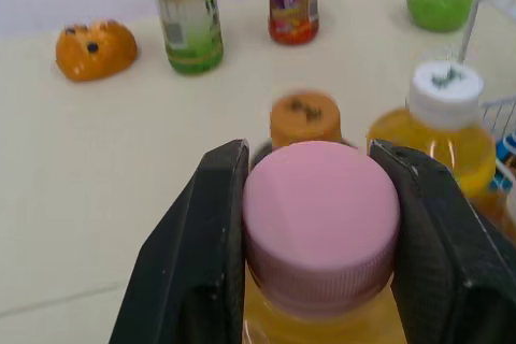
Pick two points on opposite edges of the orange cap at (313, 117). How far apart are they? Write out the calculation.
Actual span ≈ 2.8 cm
Opposite edges: (270, 121), (339, 115)
Span in pixels = sqrt((339 - 270)^2 + (121 - 115)^2) = 69 px
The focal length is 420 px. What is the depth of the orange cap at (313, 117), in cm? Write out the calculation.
Depth = focal length * actual span / span in pixels = 420 * 2.8 / 69 = 17.0 cm
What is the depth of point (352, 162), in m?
0.085
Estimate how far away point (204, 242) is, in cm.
6.3
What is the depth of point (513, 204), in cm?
14.8
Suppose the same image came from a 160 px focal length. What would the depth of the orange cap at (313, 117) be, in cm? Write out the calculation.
Depth = focal length * actual span / span in pixels = 160 * 2.8 / 69 = 6.5 cm
